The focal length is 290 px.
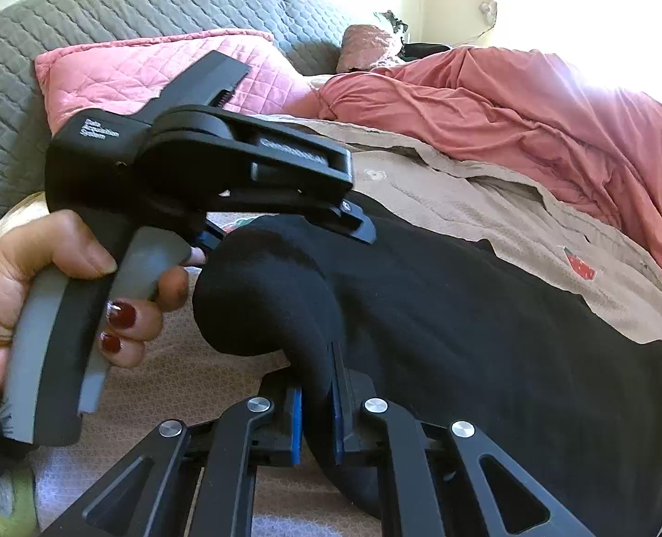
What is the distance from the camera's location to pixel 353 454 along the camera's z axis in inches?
2.44

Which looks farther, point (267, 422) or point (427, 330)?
point (427, 330)

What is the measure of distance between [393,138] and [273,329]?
17.61 inches

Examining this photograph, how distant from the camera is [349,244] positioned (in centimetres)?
19.9

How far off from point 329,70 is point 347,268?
109.9 centimetres

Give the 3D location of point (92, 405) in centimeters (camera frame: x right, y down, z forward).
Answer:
(-8.8, 5.0, 6.8)

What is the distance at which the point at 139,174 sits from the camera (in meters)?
0.08

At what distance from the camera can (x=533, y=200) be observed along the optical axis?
1.214ft

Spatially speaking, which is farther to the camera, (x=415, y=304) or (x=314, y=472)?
(x=415, y=304)

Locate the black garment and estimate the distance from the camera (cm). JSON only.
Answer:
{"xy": [480, 345], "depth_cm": 14.6}

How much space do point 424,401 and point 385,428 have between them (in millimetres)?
65

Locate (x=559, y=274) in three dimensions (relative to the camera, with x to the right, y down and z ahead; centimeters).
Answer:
(26.0, 0.4, 24.4)

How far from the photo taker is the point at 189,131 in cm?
7.4

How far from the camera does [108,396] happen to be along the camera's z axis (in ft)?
0.38

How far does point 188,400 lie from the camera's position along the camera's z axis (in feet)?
0.42

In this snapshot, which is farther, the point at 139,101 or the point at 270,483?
the point at 139,101

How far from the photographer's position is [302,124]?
0.43 meters

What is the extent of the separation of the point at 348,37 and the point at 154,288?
118.1cm
